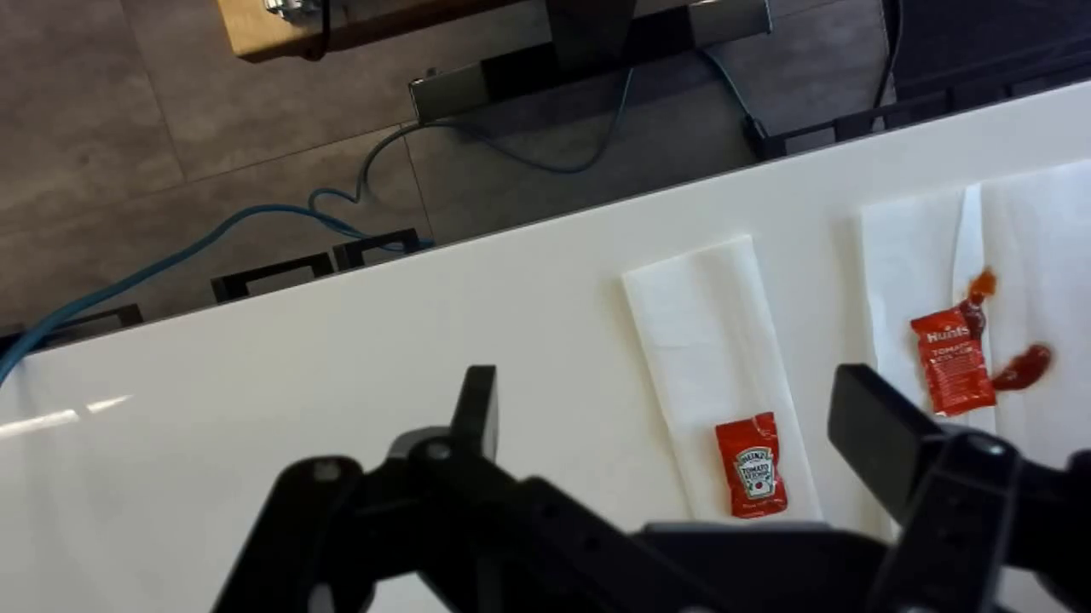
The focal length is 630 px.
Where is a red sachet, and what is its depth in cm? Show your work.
Pixel: (747, 445)
Edge pixels: (725, 471), (777, 461)
Size in the image = sqrt((777 - 725)^2 + (471 - 461)^2) = 53 px
Real size: about 3.4 cm
Depth = focal length * real size / size in the image = 630 * 3.4 / 53 = 40.4 cm
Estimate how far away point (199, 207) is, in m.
1.207
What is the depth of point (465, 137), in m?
1.154
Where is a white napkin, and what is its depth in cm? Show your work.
Pixel: (699, 305)
Edge pixels: (662, 408), (786, 376)
Size in the image = sqrt((786 - 662)^2 + (408 - 376)^2) = 128 px
Real size: about 8.1 cm
Depth = focal length * real size / size in the image = 630 * 8.1 / 128 = 39.9 cm
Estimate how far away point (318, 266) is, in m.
1.201
